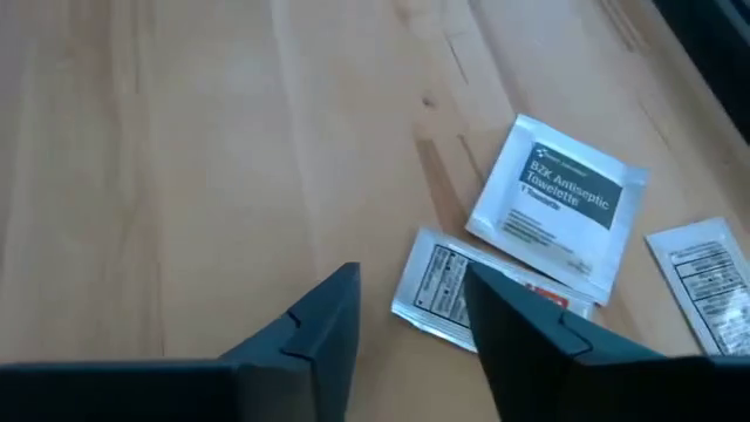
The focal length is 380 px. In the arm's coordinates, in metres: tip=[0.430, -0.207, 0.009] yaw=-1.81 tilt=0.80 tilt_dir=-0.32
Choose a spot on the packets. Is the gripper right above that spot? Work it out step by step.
Packets: at (557, 198)
Where the gripper would land: (405, 290)
Error right in the picture ≈ 0.057 m
Error up in the picture ≈ 0.035 m
Picture right, in the arm's axes = (cos(yaw), sin(yaw)) = (cos(-1.81), sin(-1.81)) = (-0.237, -0.972)
Picture up, in the arm's axes = (-sin(yaw), cos(yaw)) = (0.972, -0.237)
Move = error right × picture right + error up × picture up = 0.057 × (-0.237, -0.972) + 0.035 × (0.972, -0.237) = (0.021, -0.064) m
New position = tip + move = (0.430, -0.207) + (0.021, -0.064) = (0.451, -0.271) m
Length of the move = √(0.021² + (-0.064)²) = 0.067 m
Lined up (within 0.02 m)? 0.067 ≥ 0.02, so no
